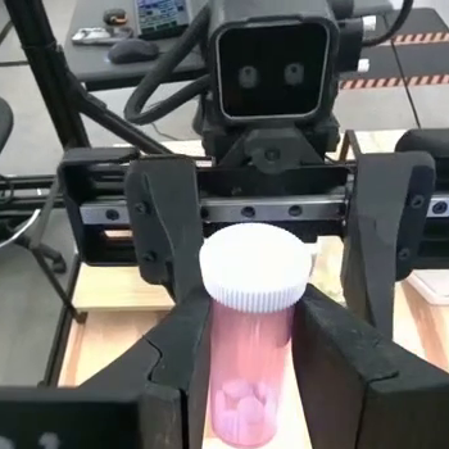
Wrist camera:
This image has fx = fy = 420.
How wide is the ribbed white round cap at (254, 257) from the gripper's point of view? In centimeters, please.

2.4 centimeters

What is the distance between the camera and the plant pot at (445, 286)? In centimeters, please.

56.3 centimeters

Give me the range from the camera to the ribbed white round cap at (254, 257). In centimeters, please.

9.4 centimeters

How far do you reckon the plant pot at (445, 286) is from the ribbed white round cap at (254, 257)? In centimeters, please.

56.8 centimeters

